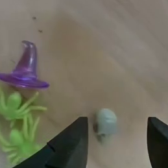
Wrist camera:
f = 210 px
length (the pale skull at (106, 123)) ... 18 millimeters
the pale skull at (106, 123) width estimate ... 13 millimeters
the pale skull at (106, 123) z-depth ... 117 millimeters
